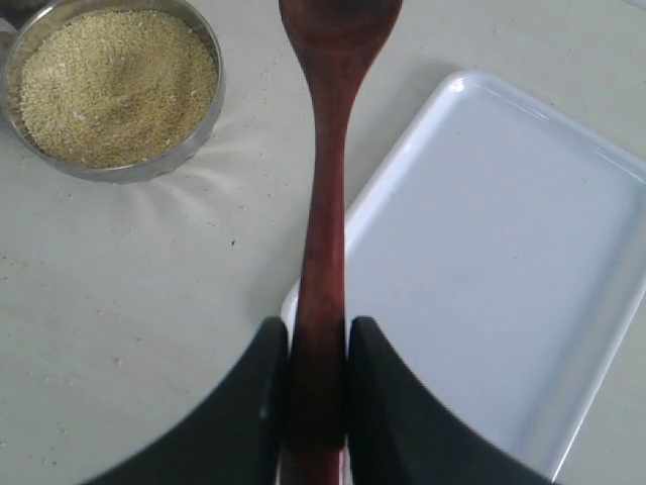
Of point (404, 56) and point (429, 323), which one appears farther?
point (404, 56)

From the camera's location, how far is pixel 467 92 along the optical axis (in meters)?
0.40

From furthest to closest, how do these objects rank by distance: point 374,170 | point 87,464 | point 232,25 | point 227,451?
point 232,25
point 374,170
point 87,464
point 227,451

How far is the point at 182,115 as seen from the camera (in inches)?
13.46

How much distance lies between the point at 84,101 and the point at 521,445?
1.192 ft

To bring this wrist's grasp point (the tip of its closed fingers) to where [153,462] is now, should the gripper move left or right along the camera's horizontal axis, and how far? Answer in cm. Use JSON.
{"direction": "left", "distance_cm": 2.0}

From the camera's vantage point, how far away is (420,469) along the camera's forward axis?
2.44 inches

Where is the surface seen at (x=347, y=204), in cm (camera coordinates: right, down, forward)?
(2.0, -1.2, 36.9)

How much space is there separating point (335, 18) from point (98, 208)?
26.9cm

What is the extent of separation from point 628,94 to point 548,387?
0.806 ft

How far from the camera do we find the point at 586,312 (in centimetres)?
34.9

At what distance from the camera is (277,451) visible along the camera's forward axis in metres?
0.09

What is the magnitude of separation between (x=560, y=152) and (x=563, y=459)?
0.713ft

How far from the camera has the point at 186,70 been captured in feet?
1.13

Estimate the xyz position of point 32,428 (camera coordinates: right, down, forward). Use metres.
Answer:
(-0.180, 0.130, 0.314)

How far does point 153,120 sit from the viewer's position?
0.34m

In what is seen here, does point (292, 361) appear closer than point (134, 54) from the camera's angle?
Yes

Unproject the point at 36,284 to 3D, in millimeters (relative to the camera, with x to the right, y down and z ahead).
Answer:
(-193, 43, 342)

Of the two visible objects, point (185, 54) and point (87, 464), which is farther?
point (185, 54)

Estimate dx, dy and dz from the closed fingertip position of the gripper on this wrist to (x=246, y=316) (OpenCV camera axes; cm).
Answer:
(-5.0, 3.3, 22.0)

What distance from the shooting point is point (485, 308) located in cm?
34.7

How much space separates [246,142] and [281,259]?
0.312ft

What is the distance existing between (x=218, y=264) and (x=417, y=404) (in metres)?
0.28

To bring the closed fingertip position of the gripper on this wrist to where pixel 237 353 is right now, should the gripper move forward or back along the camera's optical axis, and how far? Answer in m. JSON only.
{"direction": "forward", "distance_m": 0.212}

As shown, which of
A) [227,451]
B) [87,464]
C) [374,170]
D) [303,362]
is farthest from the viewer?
[374,170]

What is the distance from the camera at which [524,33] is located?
1.385ft

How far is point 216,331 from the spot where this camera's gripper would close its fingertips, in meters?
0.23
